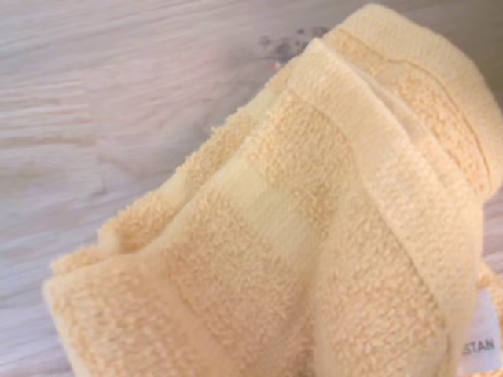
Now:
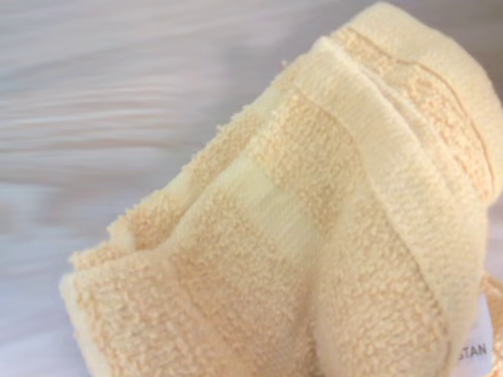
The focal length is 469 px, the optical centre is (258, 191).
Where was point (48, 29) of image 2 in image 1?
out of view
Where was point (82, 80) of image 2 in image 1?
out of view
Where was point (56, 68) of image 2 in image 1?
out of view
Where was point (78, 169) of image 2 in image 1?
out of view
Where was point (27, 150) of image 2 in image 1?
out of view
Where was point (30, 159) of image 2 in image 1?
out of view
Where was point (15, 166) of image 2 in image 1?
out of view
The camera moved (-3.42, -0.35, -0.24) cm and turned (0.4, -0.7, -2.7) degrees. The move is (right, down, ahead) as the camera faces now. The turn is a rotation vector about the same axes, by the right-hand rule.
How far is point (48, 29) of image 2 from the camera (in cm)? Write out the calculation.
Match in image 1: out of view, so can't triangulate
Depth ≈ 17.7 cm
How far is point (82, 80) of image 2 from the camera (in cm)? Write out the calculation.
Match in image 1: out of view, so can't triangulate
Depth ≈ 17.3 cm
